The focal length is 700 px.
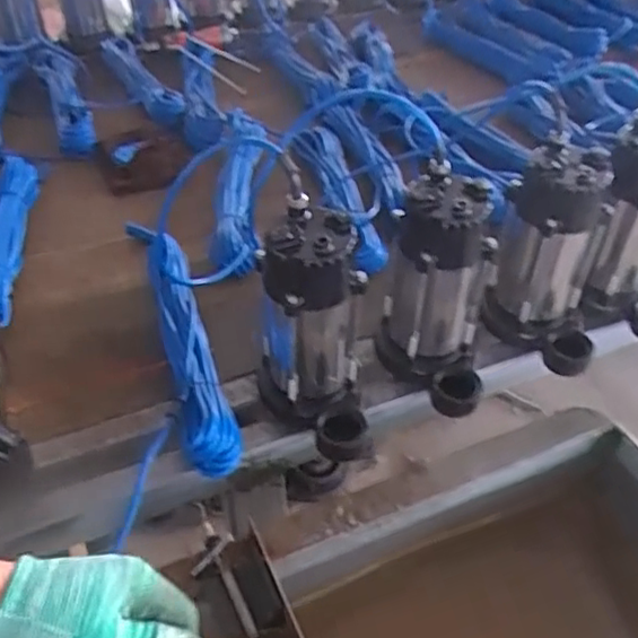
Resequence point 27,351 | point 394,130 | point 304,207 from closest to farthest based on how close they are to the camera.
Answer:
1. point 304,207
2. point 27,351
3. point 394,130

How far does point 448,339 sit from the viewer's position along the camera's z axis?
809 millimetres

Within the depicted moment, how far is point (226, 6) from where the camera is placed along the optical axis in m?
1.559

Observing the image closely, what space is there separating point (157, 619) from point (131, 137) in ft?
2.898

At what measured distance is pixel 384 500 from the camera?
721 millimetres

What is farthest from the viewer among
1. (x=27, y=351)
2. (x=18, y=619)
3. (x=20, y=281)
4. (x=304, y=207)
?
(x=20, y=281)

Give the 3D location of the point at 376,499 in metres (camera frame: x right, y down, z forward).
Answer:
(0.060, 0.189, 0.724)

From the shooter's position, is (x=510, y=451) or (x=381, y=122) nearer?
(x=510, y=451)

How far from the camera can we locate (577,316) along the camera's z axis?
85.6cm

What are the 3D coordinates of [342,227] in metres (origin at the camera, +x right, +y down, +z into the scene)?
(0.022, -0.087, 0.662)

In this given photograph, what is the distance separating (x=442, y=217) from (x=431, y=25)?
103.5 cm

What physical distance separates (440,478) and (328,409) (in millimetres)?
140

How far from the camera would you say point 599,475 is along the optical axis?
79.1cm

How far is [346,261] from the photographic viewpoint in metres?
0.648

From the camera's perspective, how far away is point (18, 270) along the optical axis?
100.2cm

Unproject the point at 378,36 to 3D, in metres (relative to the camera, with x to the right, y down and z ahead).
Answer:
(0.120, -0.567, 1.404)

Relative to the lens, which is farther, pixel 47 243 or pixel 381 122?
pixel 381 122

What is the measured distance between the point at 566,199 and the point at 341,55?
2.821ft

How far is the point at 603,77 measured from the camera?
1.363m

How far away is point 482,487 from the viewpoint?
29.28 inches

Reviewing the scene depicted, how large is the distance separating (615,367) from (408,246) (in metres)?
1.491

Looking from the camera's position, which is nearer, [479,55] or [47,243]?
[47,243]

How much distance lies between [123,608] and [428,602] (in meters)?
0.465
